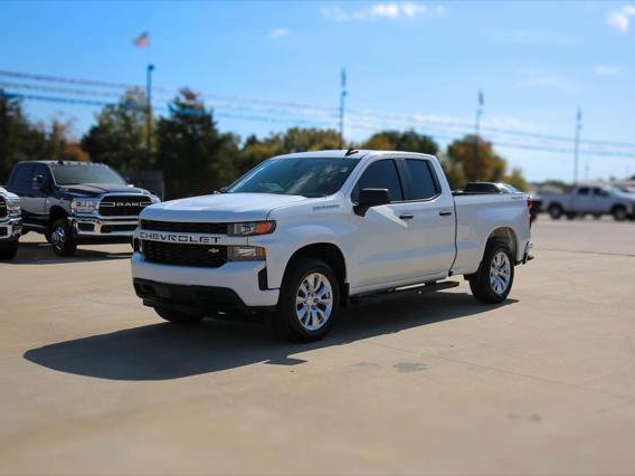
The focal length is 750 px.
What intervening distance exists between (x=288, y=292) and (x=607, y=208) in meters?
38.6

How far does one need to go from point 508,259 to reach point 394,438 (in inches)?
226

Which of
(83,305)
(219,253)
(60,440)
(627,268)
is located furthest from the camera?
(627,268)

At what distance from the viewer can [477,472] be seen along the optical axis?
4169 mm

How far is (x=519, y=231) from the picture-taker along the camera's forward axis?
10.0m

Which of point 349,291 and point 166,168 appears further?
point 166,168

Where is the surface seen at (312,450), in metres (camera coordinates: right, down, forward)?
(-0.03, 1.28, 4.47)

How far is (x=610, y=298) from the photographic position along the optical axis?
33.3 feet

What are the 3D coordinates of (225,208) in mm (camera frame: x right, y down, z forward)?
(-859, -276, 6969)

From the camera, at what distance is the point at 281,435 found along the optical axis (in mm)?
4721

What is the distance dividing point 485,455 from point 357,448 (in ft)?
2.51

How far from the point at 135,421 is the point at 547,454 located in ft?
8.64

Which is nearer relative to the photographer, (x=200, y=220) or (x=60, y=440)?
(x=60, y=440)

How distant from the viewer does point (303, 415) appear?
5.10m

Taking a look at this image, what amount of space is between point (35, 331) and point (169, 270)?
1.91 m

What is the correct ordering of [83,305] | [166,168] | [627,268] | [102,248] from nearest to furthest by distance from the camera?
1. [83,305]
2. [627,268]
3. [102,248]
4. [166,168]

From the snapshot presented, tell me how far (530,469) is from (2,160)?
211ft

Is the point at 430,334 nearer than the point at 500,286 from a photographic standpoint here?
Yes

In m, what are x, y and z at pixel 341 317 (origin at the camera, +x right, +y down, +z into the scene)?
(0.28, 0.94, 8.73)

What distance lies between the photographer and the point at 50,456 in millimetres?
4405

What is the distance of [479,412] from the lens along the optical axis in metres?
5.15

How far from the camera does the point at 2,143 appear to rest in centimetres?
6184

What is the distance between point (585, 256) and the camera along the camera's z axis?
16240 mm
